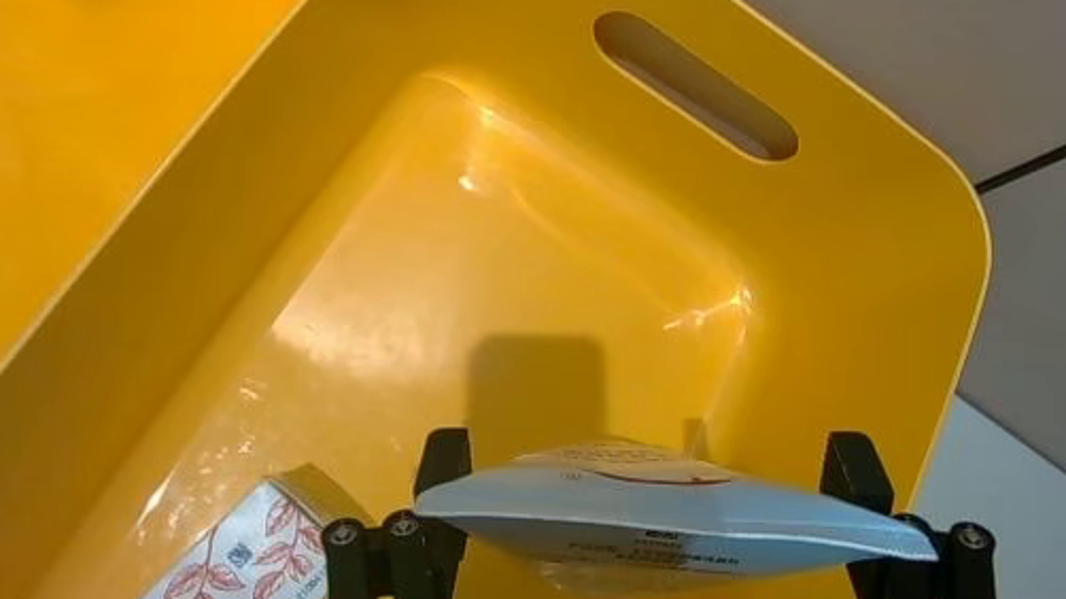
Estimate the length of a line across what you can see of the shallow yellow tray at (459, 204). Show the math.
Actual size ~ 24.2 cm
Edge pixels: (2, 370), (897, 119)
Size in the image = sqrt((897 - 2)**2 + (370 - 119)**2) = 930 px
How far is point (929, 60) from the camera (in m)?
0.23
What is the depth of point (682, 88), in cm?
30.1
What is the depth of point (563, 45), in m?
0.29
